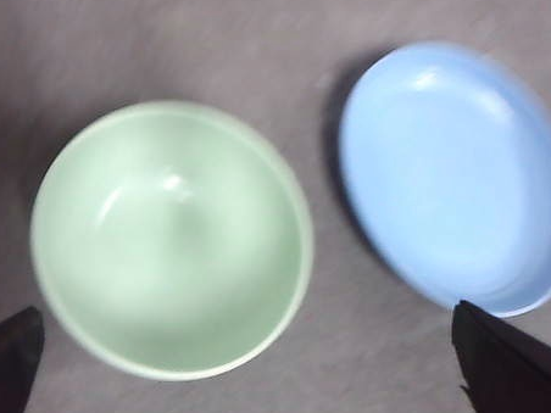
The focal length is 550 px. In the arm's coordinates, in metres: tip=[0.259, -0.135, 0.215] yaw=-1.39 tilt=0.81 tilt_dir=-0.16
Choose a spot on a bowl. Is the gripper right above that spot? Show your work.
Bowl: at (171, 239)
Spot straight below the gripper: (145, 369)
Offset right in the image ≈ 0.018 m
Offset up in the image ≈ 0.077 m
Image right, in the arm's axes = (cos(yaw), sin(yaw)) = (cos(-1.39), sin(-1.39)) = (0.180, -0.984)
Image up, in the arm's axes = (-sin(yaw), cos(yaw)) = (0.984, 0.180)
Move = offset right * image right + offset up * image up = 0.018 * (0.180, -0.984) + 0.077 * (0.984, 0.180) = (0.079, -0.004) m
Target = tip + move = (0.259, -0.135) + (0.079, -0.004) = (0.338, -0.139) m
Distance to move = sqrt(0.079^2 + (-0.004)^2) = 0.079 m
Lined up (within 0.02 m)? 0.079 >= 0.02, so no
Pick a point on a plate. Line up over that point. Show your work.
Plate: at (461, 178)
Spot straight below the gripper: (145, 369)
Offset right in the image ≈ 0.230 m
Offset up in the image ≈ 0.143 m
Image right, in the arm's axes = (cos(yaw), sin(yaw)) = (cos(-1.39), sin(-1.39)) = (0.180, -0.984)
Image up, in the arm's axes = (-sin(yaw), cos(yaw)) = (0.984, 0.180)
Move = offset right * image right + offset up * image up = 0.230 * (0.180, -0.984) + 0.143 * (0.984, 0.180) = (0.182, -0.201) m
Target = tip + move = (0.259, -0.135) + (0.182, -0.201) = (0.441, -0.336) m
Distance to move = sqrt(0.182^2 + (-0.201)^2) = 0.271 m
Lined up before moving (within 0.02 m)? 0.271 >= 0.02, so no
